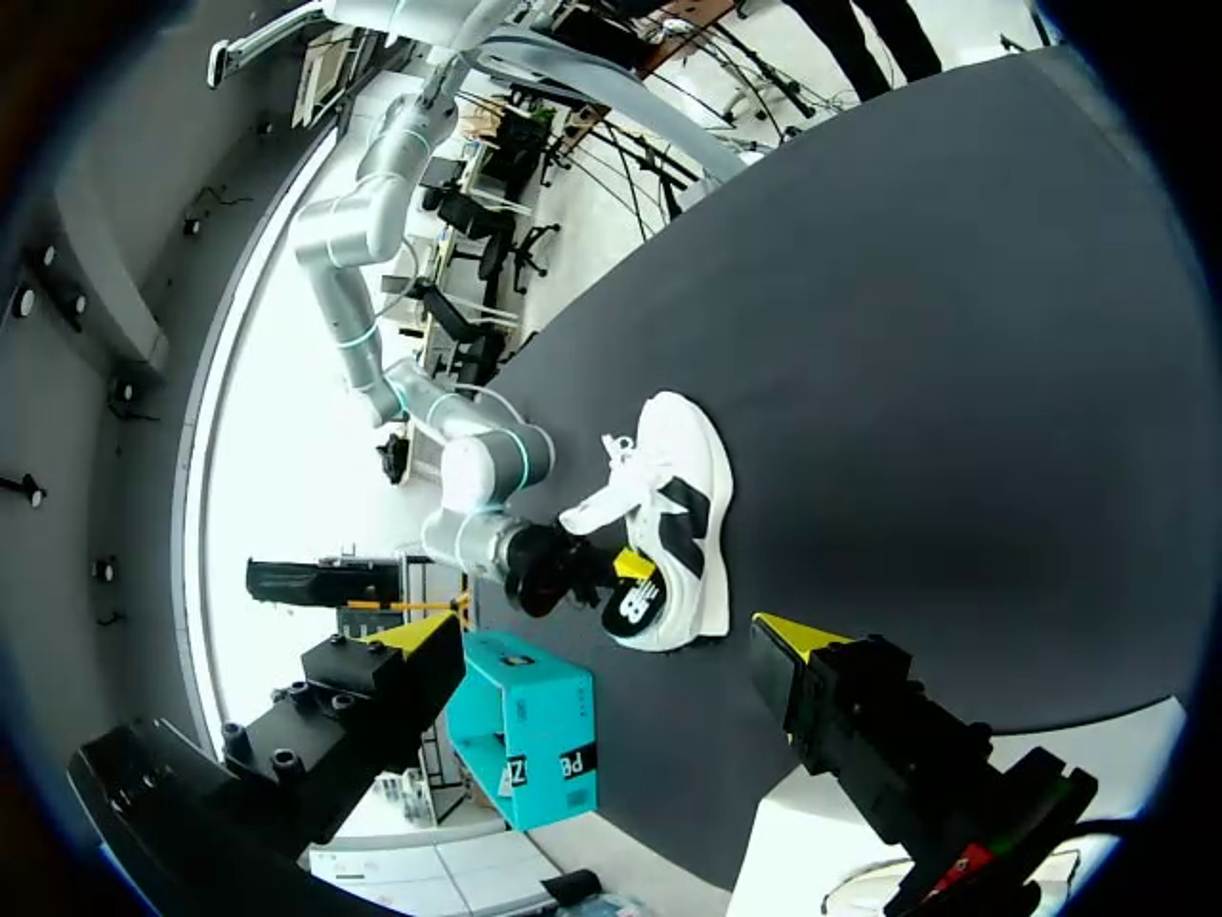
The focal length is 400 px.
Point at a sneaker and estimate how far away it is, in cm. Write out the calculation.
Pixel: (669, 488)
Opposite edges: (622, 438), (705, 635)
Span in pixels = √((705 − 622)² + (635 − 438)²) = 214 px
Real span ≈ 23.4 cm
Depth = focal length × real span / span in pixels = 400 × 23.4 / 214 = 43.7 cm
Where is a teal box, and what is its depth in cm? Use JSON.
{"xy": [520, 715], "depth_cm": 49.9}
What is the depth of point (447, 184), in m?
3.28
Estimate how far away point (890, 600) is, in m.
0.27
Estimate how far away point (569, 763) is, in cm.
52.2
